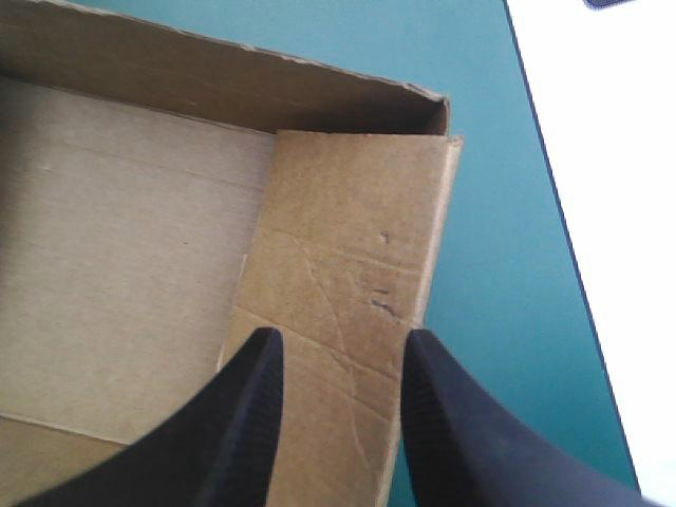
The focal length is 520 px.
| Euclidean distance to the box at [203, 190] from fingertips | 19 cm |
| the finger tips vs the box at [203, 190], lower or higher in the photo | lower |
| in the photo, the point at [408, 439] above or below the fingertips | below |
